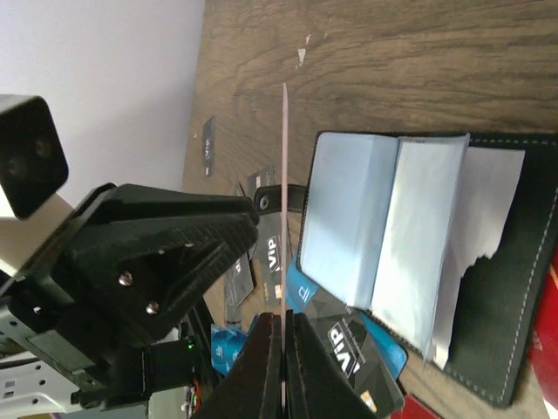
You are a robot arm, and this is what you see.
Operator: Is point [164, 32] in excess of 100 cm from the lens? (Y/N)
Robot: N
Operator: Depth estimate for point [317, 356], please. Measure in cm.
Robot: about 6.8 cm
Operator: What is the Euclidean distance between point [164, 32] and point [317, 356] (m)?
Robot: about 0.647 m
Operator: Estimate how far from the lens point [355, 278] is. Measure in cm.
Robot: about 19.2 cm
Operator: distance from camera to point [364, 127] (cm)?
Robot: about 20.8 cm
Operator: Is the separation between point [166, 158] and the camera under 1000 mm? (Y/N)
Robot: Y
